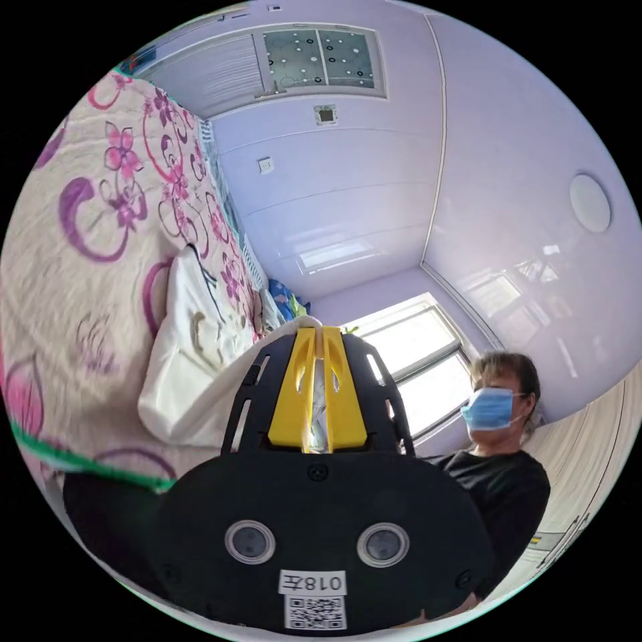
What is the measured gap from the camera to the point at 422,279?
2.98 m

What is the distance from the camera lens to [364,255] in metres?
2.58

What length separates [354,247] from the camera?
7.916 ft

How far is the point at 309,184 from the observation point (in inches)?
63.00

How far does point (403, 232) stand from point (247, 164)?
2.24 meters

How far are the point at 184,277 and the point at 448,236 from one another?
3.16 meters

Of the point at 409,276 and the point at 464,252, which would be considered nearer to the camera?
the point at 464,252

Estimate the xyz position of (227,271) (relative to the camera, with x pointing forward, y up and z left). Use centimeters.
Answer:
(77.2, 25.4, 43.9)

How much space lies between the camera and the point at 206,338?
0.41 meters

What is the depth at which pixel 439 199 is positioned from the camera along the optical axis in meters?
2.05

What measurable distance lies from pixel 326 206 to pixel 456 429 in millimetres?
3002

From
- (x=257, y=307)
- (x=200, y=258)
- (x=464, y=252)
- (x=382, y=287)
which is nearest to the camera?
(x=200, y=258)

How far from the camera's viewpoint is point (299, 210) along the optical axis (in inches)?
70.89

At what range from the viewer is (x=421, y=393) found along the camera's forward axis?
218.3 centimetres

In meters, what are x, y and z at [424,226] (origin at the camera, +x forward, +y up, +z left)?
(2.452, 1.579, -1.607)

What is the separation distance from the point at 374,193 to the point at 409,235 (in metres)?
1.00

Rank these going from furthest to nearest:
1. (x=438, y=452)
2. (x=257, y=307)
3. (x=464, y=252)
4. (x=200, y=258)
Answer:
(x=464, y=252)
(x=438, y=452)
(x=257, y=307)
(x=200, y=258)

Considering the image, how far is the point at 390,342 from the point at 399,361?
29.3 centimetres

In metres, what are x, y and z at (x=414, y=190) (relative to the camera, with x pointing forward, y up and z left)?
(1.933, 1.807, -1.226)

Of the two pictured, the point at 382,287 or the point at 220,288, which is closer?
the point at 220,288

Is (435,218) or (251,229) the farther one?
(435,218)

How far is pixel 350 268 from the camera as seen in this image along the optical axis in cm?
268.7

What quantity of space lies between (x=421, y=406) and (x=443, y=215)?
107.11 inches
